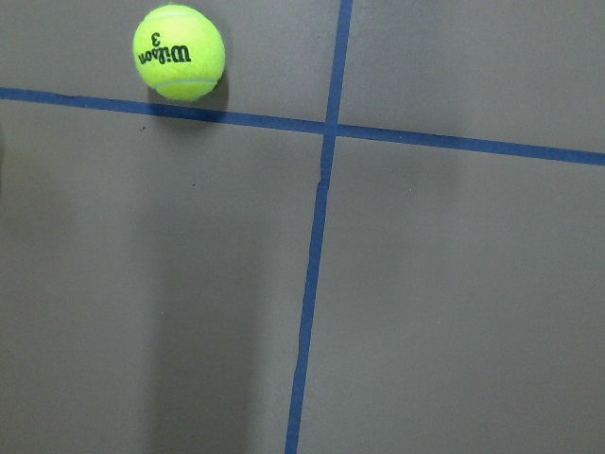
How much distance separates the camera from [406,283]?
1.196 ft

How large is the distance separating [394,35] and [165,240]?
258 mm

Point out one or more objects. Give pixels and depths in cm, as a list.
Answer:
- Wilson ball [179, 53]: 31.0 cm

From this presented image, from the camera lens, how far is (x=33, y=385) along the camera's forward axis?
378mm

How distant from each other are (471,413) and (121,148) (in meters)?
0.370

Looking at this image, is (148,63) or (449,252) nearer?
(148,63)

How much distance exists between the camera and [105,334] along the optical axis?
0.375m

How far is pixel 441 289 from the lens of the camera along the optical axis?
0.363m

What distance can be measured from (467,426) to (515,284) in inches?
4.90

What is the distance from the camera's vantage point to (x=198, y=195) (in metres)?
0.372

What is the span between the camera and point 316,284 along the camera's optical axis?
0.368 meters

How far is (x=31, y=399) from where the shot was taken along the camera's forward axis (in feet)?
1.242

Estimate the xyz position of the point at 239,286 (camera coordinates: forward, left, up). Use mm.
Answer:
(370, 54, -51)

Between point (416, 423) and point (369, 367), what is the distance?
0.199ft

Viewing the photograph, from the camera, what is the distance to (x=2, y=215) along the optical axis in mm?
379

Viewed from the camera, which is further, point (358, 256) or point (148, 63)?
point (358, 256)

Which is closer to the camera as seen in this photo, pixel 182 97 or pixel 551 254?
pixel 182 97

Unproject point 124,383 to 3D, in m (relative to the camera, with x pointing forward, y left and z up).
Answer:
(0.375, 0.154, -0.136)
